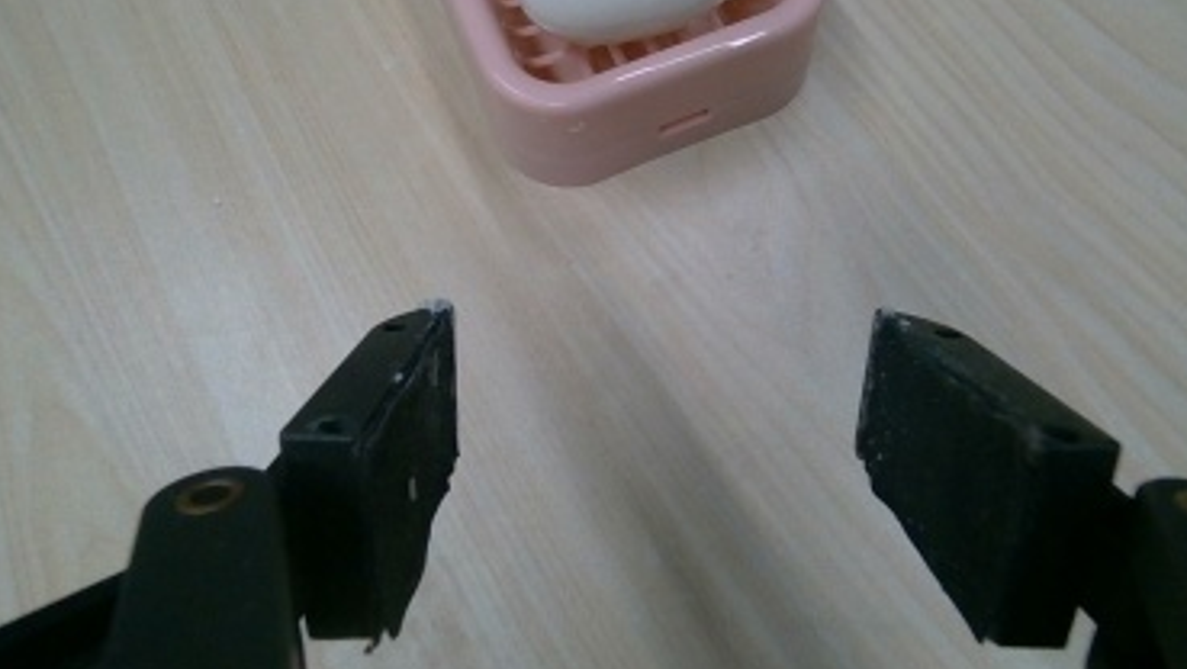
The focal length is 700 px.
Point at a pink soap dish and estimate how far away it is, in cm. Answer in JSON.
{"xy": [593, 107], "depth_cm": 15.3}
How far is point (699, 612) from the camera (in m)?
0.151
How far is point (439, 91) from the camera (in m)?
0.191
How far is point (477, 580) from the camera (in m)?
0.155
